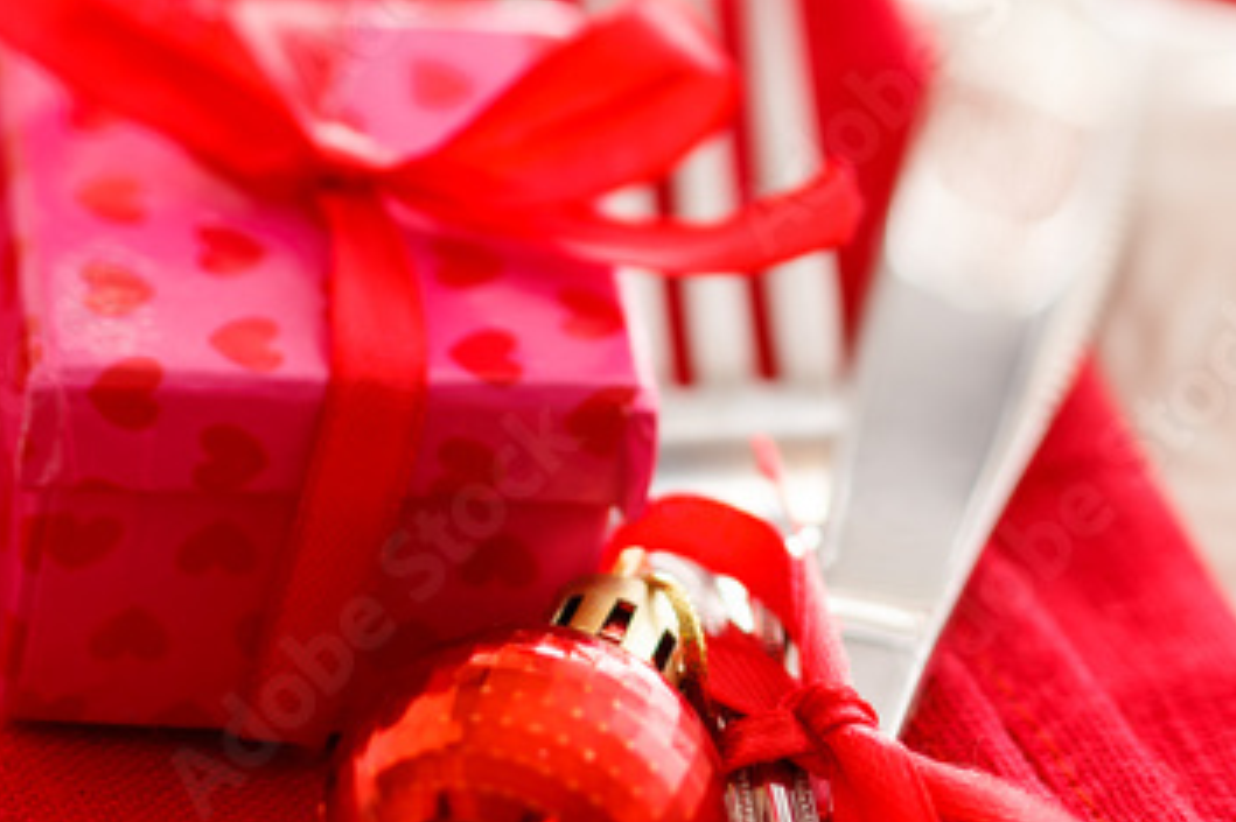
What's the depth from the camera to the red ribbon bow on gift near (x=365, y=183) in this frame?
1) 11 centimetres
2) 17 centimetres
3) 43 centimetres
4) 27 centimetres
3)
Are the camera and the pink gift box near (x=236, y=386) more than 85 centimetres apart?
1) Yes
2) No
2)
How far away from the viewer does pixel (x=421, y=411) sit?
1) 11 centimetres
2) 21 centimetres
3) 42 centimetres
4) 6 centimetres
3)
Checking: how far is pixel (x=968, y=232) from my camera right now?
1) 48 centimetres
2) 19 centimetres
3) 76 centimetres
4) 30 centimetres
1)
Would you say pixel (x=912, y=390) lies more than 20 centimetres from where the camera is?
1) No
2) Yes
2)
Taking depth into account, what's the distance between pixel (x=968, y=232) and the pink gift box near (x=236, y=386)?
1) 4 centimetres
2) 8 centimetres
2)
